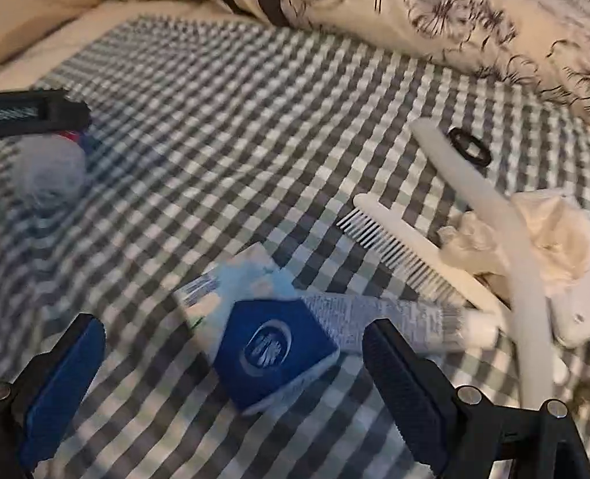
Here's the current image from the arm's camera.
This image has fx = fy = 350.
**How far off is the surface at (x=477, y=375) from whoever took this picture? [m] Round it.**
The range from the camera to the surface at (x=477, y=375) is 0.16m.

**Depth estimate for the surface at (x=99, y=405), please. [m] Round it.**
In camera coordinates, the surface at (x=99, y=405) has a depth of 0.15m.

**Depth ordering question: the surface at (x=166, y=82) in front of the white tube @ (x=419, y=324) relative to the camera? Answer yes or no.**
no

**Which is closer to the camera if you compare the surface at (x=336, y=357) and the white comb @ (x=402, y=256)?**
Of the two, the surface at (x=336, y=357) and the white comb @ (x=402, y=256), the one nearest the camera is the surface at (x=336, y=357).

**Depth of the surface at (x=396, y=271) from the viewer? [m] Round it.**
The surface at (x=396, y=271) has a depth from the camera of 0.20m.

